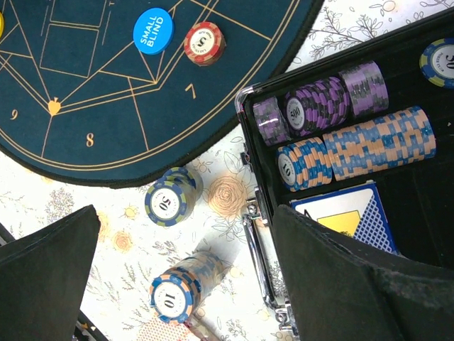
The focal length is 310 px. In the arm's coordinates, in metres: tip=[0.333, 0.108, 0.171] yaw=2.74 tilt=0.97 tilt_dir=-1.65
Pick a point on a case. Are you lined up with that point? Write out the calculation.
Case: pixel (443, 214)
Spot straight below the gripper: (249, 198)
Gap right in the image ~ 0.142 m
Gap up in the image ~ -0.010 m
Image right, in the arm's axes = (cos(yaw), sin(yaw)) = (cos(2.74), sin(2.74)) = (-0.920, 0.391)
Image up, in the arm's axes = (-sin(yaw), cos(yaw)) = (-0.391, -0.920)
Move = gap right * image right + gap up * image up = 0.142 * (-0.920, 0.391) + (-0.010) * (-0.391, -0.920) = (-0.127, 0.065) m
Goal = tip + move = (0.333, 0.108) + (-0.127, 0.065) = (0.206, 0.173) m
Distance to move = sqrt((-0.127)**2 + 0.065**2) = 0.143 m
Lined up (within 0.02 m)? 0.143 >= 0.02, so no
